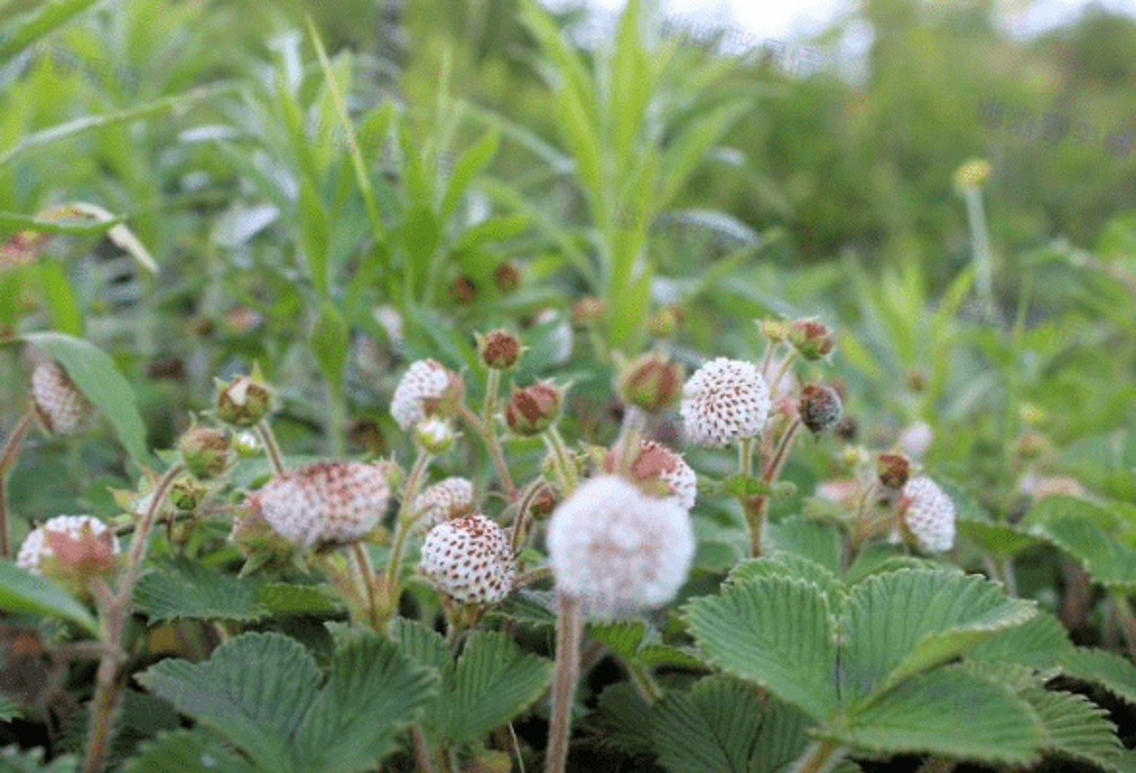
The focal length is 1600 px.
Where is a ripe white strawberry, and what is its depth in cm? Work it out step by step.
Position in the image: (323, 503)
Edges: (254, 511), (389, 493)
Size in pixels = √((389 − 254)² + (511 − 493)²) = 136 px
Real size ≈ 1.5 cm
Depth = focal length × real size / size in pixels = 1600 × 1.5 / 136 = 17.6 cm
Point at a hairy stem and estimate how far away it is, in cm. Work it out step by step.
Position in the image: (402, 534)
Edges: (379, 629), (420, 451)
Size in pixels = √((420 − 379)² + (629 − 451)²) = 183 px
Real size ≈ 2.1 cm
Depth = focal length × real size / size in pixels = 1600 × 2.1 / 183 = 18.4 cm
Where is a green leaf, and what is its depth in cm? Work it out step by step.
Position in the image: (947, 719)
Edges: (835, 729), (1040, 723)
Size in pixels = √((1040 − 835)² + (729 − 723)²) = 205 px
Real size ≈ 2.2 cm
Depth = focal length × real size / size in pixels = 1600 × 2.2 / 205 = 17.2 cm
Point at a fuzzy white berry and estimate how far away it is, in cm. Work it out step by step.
Position in the image: (619, 547)
Edges: (549, 528), (688, 567)
Size in pixels = √((688 − 549)² + (567 − 528)²) = 144 px
Real size ≈ 1.5 cm
Depth = focal length × real size / size in pixels = 1600 × 1.5 / 144 = 16.7 cm
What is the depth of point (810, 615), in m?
0.191
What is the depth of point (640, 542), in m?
0.162
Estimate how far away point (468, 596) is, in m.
0.193
